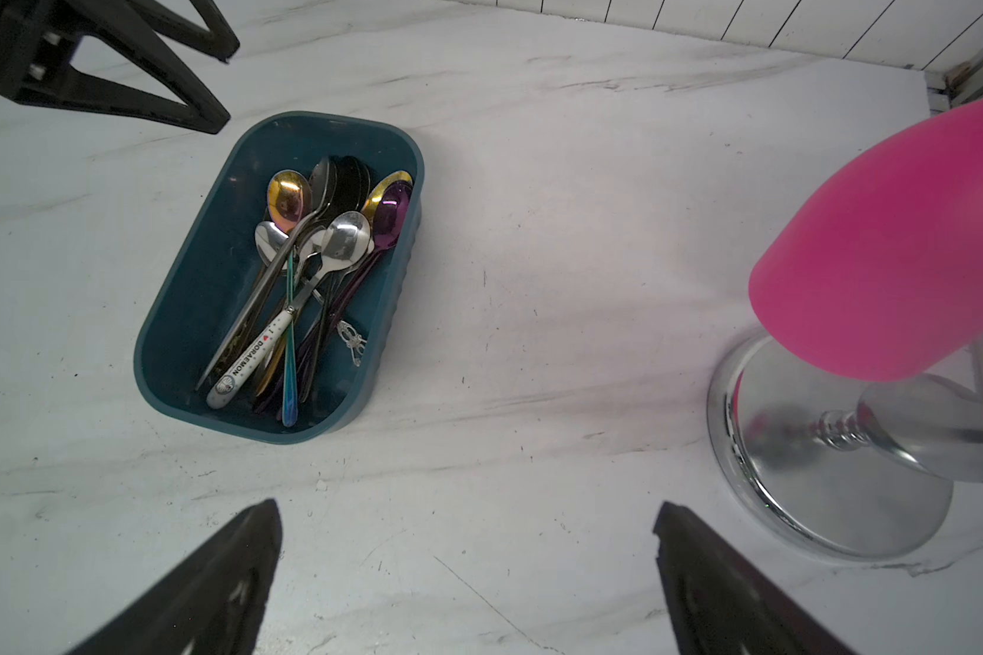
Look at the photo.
Question: Distance of the spoon at (287, 192) from the gripper fingertips?
(a) 0.322 meters
(b) 0.199 meters
Answer: (a) 0.322 meters

